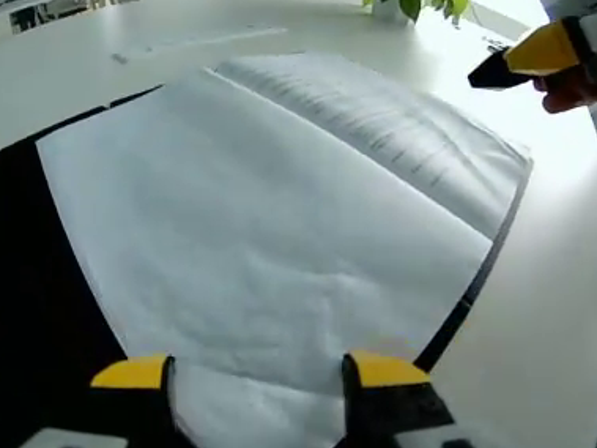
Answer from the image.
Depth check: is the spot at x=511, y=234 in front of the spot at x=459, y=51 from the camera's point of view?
yes

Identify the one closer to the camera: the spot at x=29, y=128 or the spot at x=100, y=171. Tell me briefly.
The nearer one is the spot at x=100, y=171.

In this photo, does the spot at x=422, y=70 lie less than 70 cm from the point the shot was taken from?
yes

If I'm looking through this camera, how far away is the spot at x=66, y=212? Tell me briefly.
The depth is 16.6 cm.

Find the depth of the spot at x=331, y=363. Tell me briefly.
It's 12.9 cm away.

